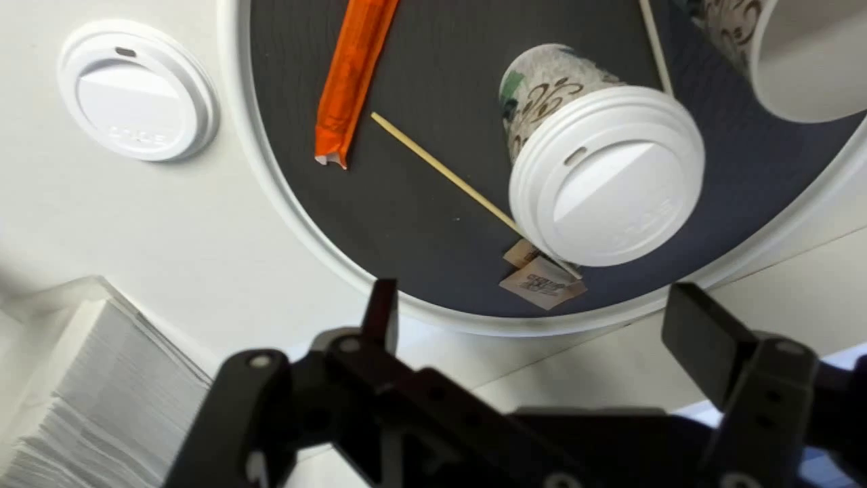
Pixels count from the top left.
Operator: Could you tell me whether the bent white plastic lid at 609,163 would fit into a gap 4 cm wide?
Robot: Nope
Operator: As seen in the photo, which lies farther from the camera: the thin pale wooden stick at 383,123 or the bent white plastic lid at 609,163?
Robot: The thin pale wooden stick
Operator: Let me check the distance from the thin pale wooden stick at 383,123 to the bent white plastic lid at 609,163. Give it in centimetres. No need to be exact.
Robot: About 16 cm
